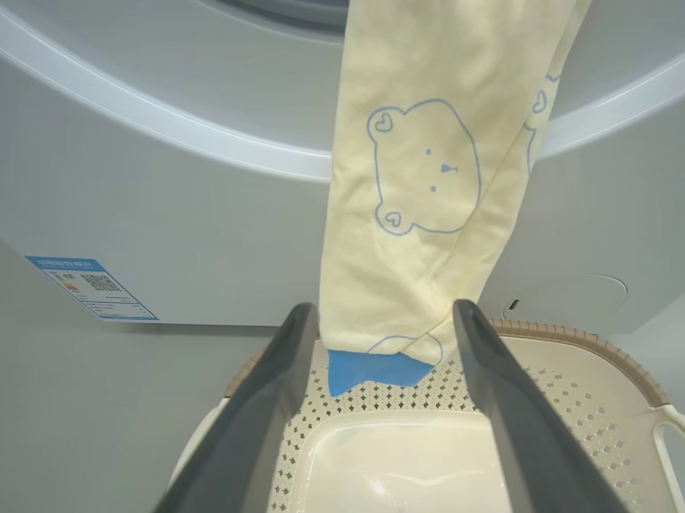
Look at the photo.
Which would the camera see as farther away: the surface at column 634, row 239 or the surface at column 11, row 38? surface at column 634, row 239
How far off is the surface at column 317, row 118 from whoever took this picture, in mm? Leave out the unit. 187
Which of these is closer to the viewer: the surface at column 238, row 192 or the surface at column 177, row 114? surface at column 177, row 114
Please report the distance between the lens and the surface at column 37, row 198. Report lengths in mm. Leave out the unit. 243
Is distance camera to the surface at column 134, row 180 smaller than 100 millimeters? Nope
